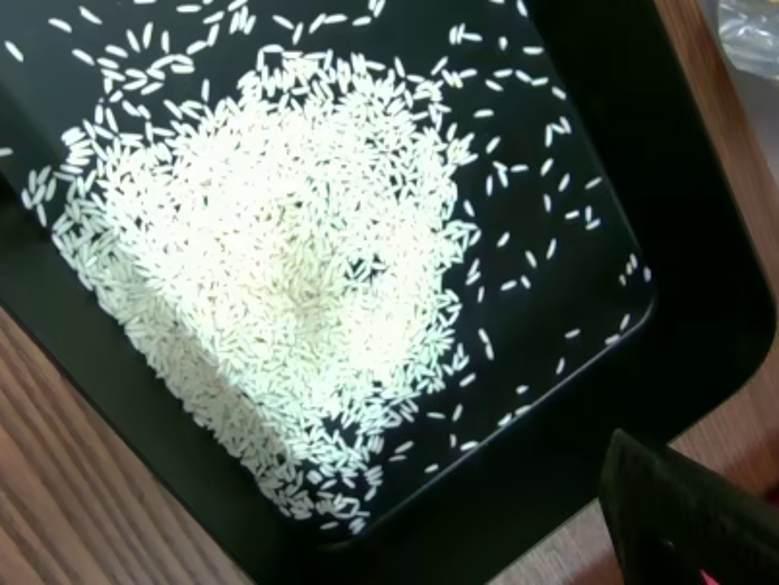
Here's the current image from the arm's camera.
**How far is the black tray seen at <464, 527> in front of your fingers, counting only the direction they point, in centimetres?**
8.2 cm

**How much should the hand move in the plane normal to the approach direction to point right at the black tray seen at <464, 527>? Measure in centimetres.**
5.7 cm to the right / 11.5 cm down

